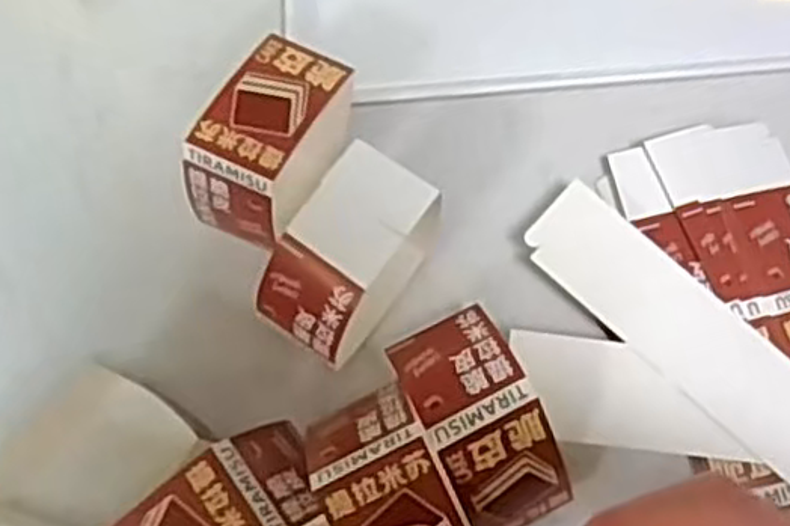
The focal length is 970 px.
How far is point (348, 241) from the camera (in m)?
0.556
